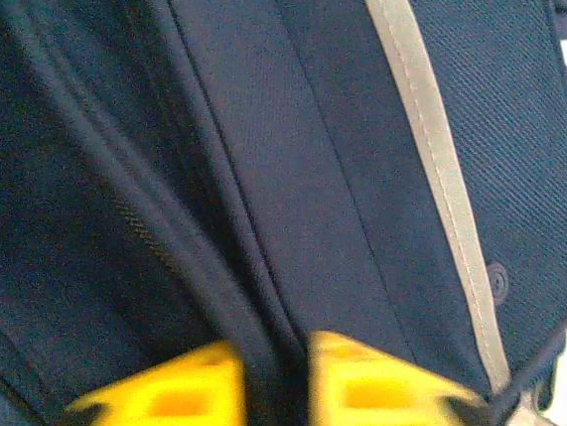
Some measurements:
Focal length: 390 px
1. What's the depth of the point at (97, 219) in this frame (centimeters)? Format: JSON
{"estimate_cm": 8.9}
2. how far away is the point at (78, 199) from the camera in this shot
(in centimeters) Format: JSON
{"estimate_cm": 8.8}
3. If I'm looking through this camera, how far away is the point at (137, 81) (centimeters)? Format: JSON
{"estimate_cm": 8.0}
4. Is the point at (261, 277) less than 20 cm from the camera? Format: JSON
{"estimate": true}
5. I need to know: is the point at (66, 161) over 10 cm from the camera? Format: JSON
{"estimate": false}
